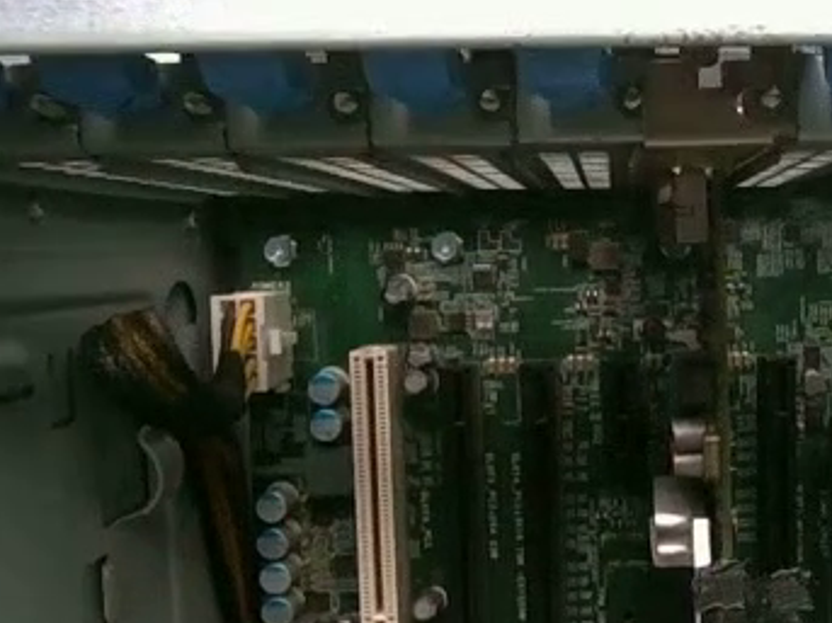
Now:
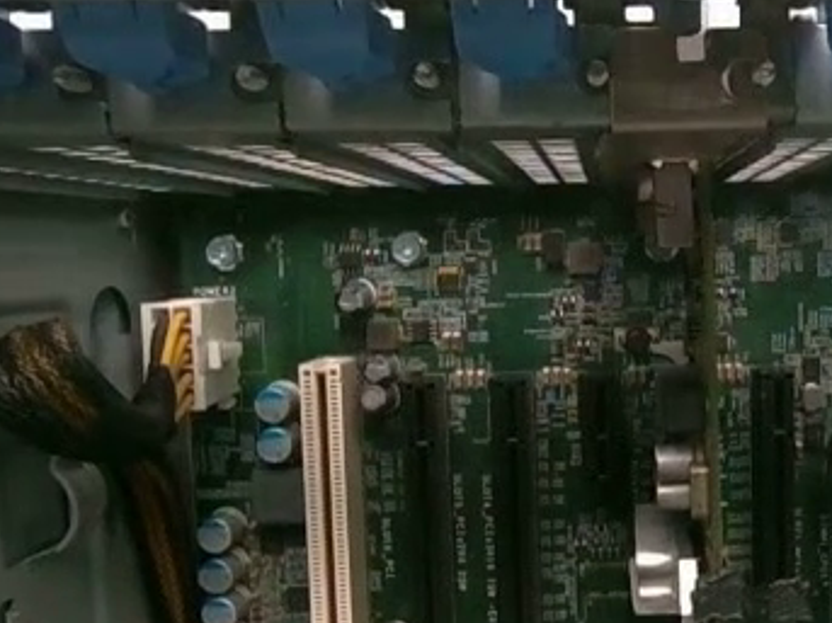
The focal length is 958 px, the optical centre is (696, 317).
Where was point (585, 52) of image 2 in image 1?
[622, 80]
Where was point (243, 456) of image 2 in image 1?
[296, 436]
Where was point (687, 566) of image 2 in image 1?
[701, 524]
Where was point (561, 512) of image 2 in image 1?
[584, 488]
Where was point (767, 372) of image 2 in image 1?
[772, 359]
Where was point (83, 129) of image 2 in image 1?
[204, 145]
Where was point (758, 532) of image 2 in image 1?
[762, 505]
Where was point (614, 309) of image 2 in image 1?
[633, 302]
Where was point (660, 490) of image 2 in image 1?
[676, 460]
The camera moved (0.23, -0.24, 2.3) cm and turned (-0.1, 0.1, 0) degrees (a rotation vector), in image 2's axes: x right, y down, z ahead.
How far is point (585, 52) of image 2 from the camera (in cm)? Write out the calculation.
Match in image 1: (622, 80)
Lens distortion: small
With the camera's turn undone = (622, 80) rotated by (0.1, -0.1, 0) degrees = (620, 78)
Parallax in x = 620 - 585 = 35 px
Pixels from centre = 620 - 696 = -76 px
Depth = (focal length * move right - pixels from centre * move ahead) / parallax = (958 * 0.23 - (-76) * 2.3) / 35 = (220.34 - (-174.8)) / 35 = 395.14 / 35 = 11.3 cm
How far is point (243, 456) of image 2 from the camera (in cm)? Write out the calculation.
Match in image 1: (296, 436)
Lens distortion: small
With the camera's turn undone = (296, 436) rotated by (0.1, -0.1, 0) degrees = (294, 434)
Parallax in x = 294 - 243 = 51 px
Pixels from centre = 294 - 696 = -402 px
Depth = (focal length * move right - pixels from centre * move ahead) / parallax = (958 * 0.23 - (-402) * 2.3) / 51 = (220.34 - (-924.6)) / 51 = 1144.94 / 51 = 22.4 cm
